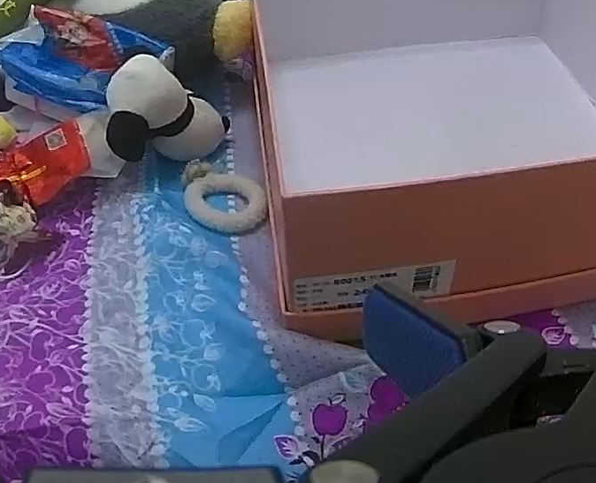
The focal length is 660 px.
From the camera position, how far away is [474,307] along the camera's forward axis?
0.385 meters

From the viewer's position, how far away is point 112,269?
43.0 cm

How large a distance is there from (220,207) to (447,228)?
0.197 meters

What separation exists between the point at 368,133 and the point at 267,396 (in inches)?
10.04

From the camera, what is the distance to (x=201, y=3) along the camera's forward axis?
1.718ft

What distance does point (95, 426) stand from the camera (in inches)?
13.38

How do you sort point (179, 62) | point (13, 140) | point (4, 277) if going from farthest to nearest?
1. point (179, 62)
2. point (13, 140)
3. point (4, 277)

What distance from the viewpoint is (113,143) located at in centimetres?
45.8

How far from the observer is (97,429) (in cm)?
34.0

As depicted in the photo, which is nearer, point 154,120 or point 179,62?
point 154,120

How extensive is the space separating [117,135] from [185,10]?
13.9cm

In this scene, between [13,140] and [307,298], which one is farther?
[13,140]

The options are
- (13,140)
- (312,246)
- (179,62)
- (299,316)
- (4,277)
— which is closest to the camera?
(312,246)

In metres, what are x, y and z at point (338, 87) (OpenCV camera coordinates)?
(0.038, -0.137, 0.583)

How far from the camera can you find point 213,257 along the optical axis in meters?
0.420

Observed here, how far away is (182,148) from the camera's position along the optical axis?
49.6 centimetres

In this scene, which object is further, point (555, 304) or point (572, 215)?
point (555, 304)

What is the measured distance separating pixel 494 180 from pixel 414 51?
0.336m

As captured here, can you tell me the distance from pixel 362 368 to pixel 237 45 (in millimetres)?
297

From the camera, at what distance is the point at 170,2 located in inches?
20.60

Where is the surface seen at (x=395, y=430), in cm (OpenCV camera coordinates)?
(1.2, 2.1, 7.2)

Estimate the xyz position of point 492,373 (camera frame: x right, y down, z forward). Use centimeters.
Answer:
(2.6, 1.8, 8.3)

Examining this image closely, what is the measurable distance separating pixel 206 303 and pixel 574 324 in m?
0.231
